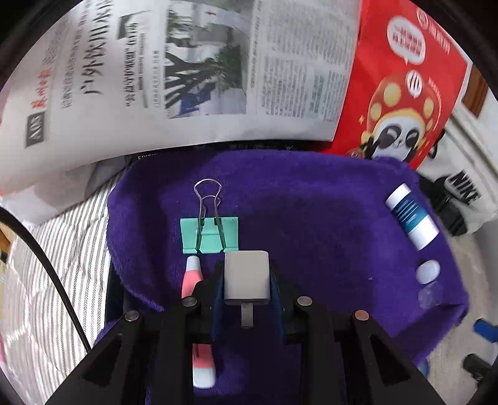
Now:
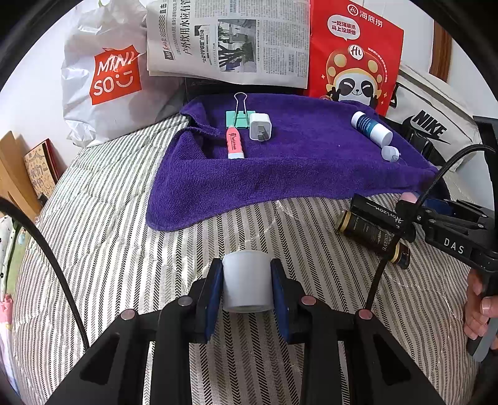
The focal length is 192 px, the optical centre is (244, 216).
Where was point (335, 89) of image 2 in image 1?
[373, 140]
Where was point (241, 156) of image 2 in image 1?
[209, 377]
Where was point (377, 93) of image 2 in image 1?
[419, 144]
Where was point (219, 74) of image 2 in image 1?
[163, 129]
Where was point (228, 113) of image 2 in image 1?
[185, 222]
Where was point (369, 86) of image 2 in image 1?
[416, 135]
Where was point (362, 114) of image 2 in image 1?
[405, 192]
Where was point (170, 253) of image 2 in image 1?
out of view
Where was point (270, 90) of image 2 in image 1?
[269, 143]
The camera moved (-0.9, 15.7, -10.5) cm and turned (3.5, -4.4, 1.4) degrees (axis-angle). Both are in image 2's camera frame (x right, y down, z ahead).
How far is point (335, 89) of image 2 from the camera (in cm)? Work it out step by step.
Match in image 1: (373, 140)
Lens distortion: too large to triangulate
Depth ≈ 27.2 cm
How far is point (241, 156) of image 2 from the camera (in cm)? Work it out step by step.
Match in image 1: (209, 377)
Lens distortion: too large to triangulate
Depth ≈ 18.0 cm
